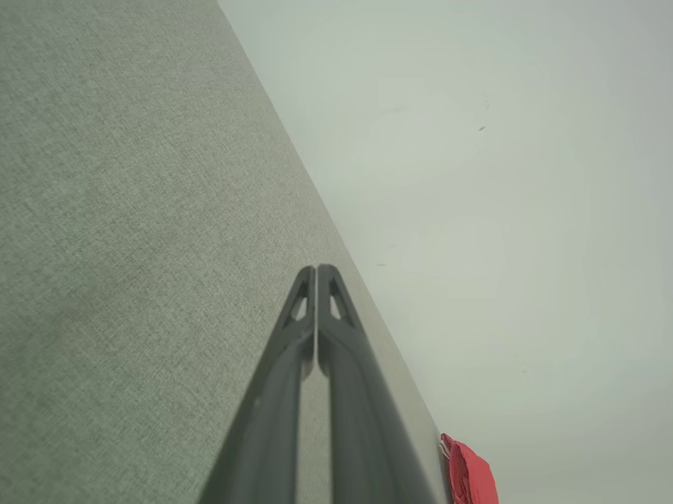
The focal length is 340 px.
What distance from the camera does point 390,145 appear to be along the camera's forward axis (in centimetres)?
51.8

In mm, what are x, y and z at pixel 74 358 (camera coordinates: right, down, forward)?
(-115, 46, 138)

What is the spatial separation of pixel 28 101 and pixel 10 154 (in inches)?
1.25

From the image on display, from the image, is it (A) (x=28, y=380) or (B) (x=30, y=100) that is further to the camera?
(B) (x=30, y=100)

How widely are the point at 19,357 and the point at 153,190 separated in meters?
0.116

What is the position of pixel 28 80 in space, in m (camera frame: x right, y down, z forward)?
(-0.150, -0.084, 0.154)

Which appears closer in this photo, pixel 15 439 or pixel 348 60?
pixel 15 439

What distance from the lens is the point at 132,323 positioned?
16.7 cm

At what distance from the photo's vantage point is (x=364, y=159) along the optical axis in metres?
0.529

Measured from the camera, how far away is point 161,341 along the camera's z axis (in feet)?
0.585

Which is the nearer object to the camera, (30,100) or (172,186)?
(30,100)

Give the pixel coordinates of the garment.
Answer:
(469, 472)

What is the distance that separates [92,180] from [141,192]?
0.027m

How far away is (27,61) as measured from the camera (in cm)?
15.3

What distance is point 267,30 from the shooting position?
49.0 centimetres

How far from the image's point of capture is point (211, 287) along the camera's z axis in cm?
22.3

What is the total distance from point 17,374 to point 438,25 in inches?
21.53

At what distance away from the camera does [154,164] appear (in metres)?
0.209
